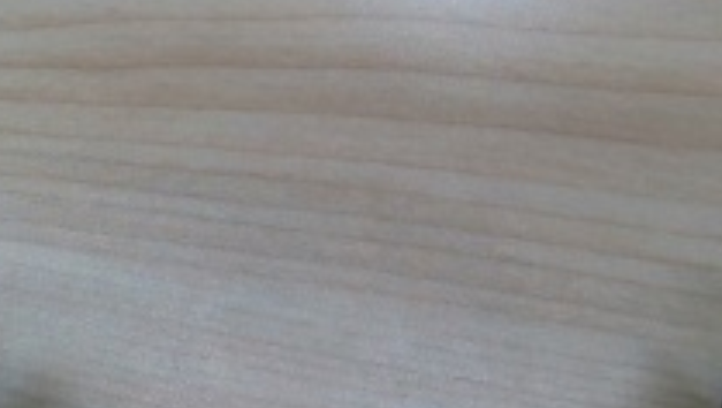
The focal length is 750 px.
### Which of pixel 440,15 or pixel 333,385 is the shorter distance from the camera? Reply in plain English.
Out of pixel 440,15 and pixel 333,385, closest to the camera is pixel 333,385.

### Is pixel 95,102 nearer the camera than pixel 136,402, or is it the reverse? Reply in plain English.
Of pixel 95,102 and pixel 136,402, the lower depth value goes to pixel 136,402.

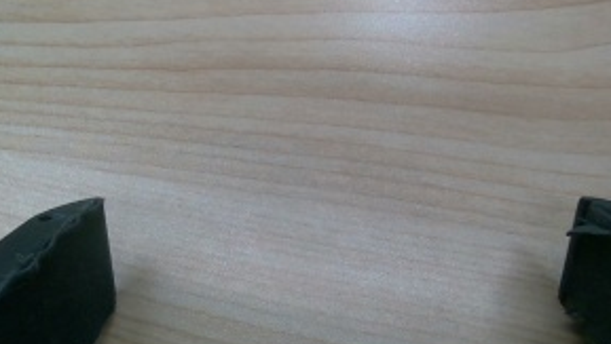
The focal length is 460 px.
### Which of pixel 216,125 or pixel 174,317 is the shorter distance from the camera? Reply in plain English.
Out of pixel 216,125 and pixel 174,317, closest to the camera is pixel 174,317.

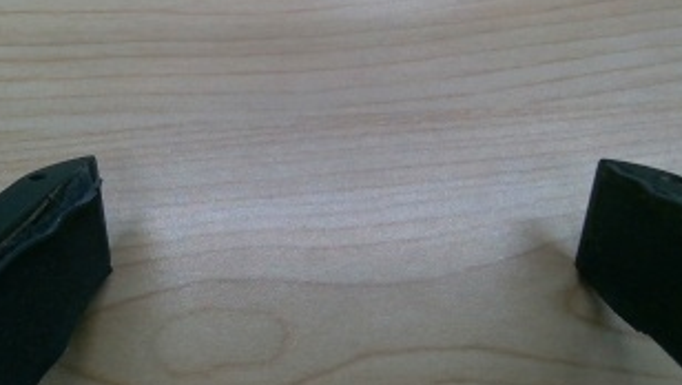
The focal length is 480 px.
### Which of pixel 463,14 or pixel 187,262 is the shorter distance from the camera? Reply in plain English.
Out of pixel 463,14 and pixel 187,262, closest to the camera is pixel 187,262.

